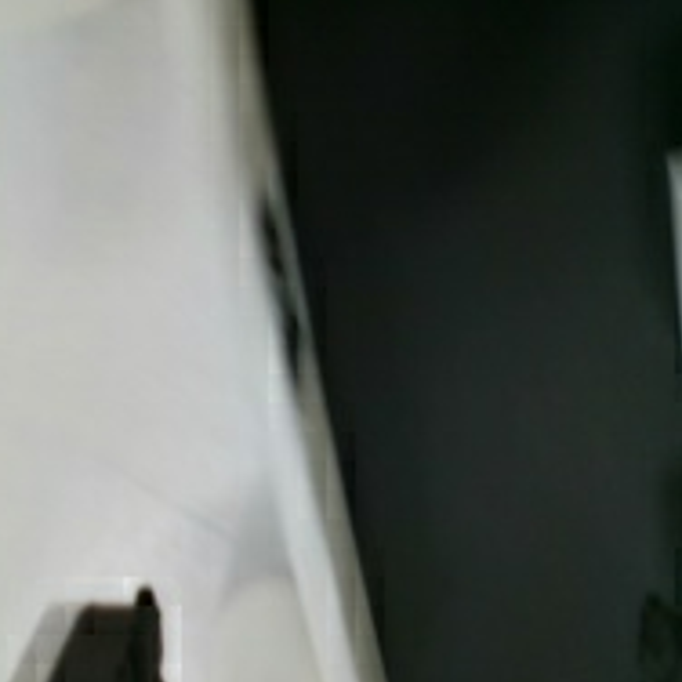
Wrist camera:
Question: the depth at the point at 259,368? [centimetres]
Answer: The point at 259,368 sits about 13.3 cm away.

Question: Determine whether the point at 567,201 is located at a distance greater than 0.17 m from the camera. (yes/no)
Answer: No.

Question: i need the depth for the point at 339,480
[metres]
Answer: I'd say 0.141 m.

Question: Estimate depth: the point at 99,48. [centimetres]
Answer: Its depth is about 11.8 cm.

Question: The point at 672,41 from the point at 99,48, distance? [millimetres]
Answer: Around 119 mm, point to point.

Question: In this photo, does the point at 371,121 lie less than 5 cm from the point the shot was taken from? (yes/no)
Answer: No.

